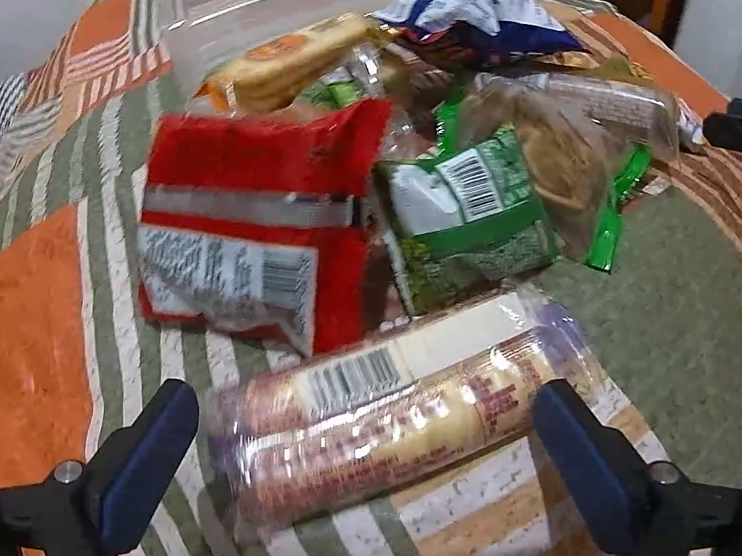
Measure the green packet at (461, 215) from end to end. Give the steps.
Physical size ≈ 4.7 cm
Opposite edges: (444, 155), (482, 286)
Size in the image = √((482 - 444)² + (286 - 155)²) = 136 px
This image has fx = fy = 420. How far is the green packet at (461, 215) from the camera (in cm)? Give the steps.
Depth = focal length · physical size / size in the image = 420 · 4.7 / 136 = 14.5 cm
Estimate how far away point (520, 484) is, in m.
0.108
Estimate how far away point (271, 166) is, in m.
0.126
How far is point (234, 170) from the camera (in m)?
0.130
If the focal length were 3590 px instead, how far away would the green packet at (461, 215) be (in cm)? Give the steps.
Depth = focal length · physical size / size in the image = 3590 · 4.7 / 136 = 124.1 cm
